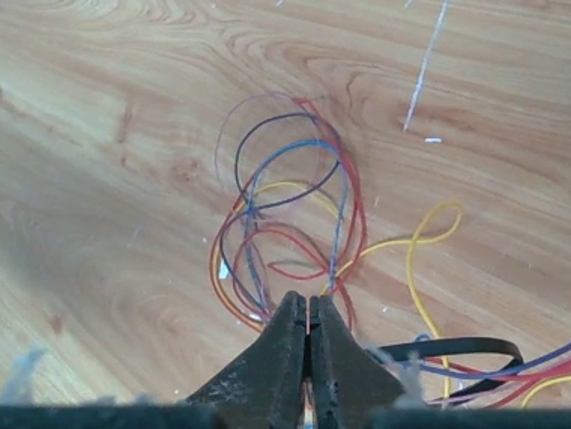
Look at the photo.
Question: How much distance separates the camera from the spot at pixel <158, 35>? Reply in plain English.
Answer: It's 486 mm away.

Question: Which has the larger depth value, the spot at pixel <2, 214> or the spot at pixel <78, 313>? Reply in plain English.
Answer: Farther: the spot at pixel <2, 214>

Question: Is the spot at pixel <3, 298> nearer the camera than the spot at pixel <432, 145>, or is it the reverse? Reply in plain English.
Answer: I'd say the spot at pixel <432, 145>.

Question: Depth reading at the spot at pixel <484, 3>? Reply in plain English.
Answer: The camera is 327 mm from the spot at pixel <484, 3>.

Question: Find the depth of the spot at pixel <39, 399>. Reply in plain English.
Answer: That's 468 mm.

